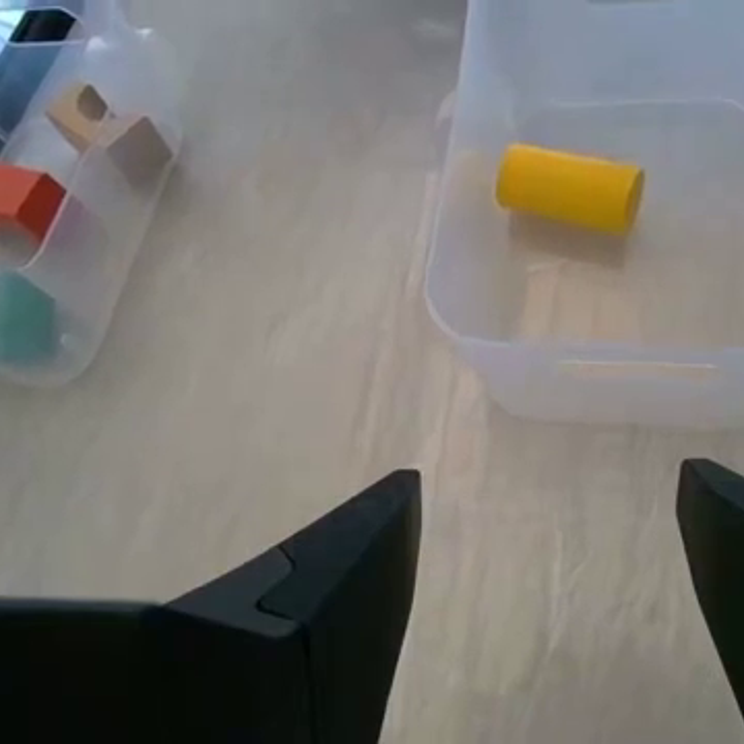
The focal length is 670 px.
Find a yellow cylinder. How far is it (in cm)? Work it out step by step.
Pixel: (567, 187)
Edge pixels: (498, 173), (638, 201)
Span in the image = sqrt((638 - 498)**2 + (201 - 173)**2) = 143 px
Physical span ~ 6.3 cm
Distance from the camera = focal length * physical span / span in the image = 670 * 6.3 / 143 = 29.5 cm
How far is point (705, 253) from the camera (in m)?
0.299
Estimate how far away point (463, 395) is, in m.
0.290
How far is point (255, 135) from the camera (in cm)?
38.0
